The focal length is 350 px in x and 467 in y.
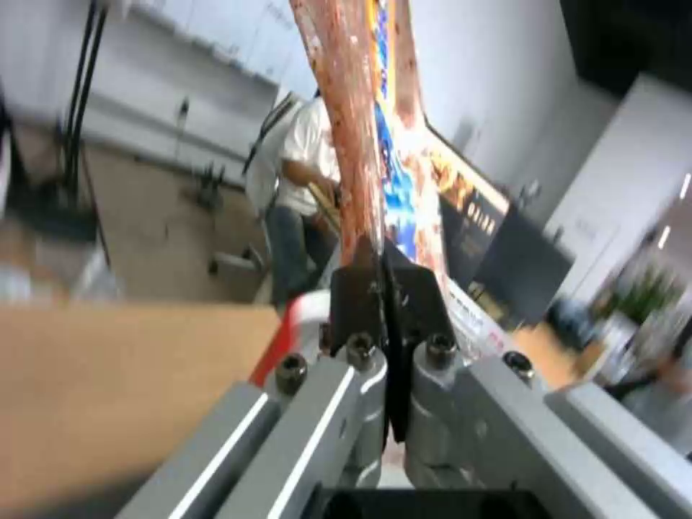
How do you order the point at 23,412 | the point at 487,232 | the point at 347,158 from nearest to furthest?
the point at 347,158 → the point at 23,412 → the point at 487,232

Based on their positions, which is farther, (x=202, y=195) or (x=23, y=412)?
(x=202, y=195)

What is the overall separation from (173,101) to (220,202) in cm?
69.7

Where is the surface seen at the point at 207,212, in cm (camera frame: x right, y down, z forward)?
(-107.7, -28.9, 278.2)

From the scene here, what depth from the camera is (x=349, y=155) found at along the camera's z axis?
0.142 meters

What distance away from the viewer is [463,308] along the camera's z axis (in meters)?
0.418

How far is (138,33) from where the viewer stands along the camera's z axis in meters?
2.242

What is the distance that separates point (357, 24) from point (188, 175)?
124.90 inches

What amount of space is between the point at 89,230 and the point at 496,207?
1.917m

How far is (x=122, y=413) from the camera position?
1.546 feet

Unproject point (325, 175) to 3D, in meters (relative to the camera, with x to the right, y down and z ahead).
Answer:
(-0.095, -0.348, 1.910)

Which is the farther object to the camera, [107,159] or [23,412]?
[107,159]

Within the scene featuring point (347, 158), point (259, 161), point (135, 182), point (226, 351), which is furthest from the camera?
point (135, 182)

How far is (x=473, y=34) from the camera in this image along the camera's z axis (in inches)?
145.03

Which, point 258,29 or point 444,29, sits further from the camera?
point 444,29

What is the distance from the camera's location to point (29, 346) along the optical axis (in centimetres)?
46.9

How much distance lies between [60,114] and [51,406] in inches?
94.98

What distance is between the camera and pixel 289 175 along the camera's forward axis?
184.2cm

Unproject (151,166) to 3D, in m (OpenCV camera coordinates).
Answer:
(-1.488, -0.553, 2.719)

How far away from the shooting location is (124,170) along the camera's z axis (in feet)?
8.320

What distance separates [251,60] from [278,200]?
122.6cm

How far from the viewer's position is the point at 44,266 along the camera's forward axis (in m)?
1.469

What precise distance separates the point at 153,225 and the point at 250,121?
1.118 meters
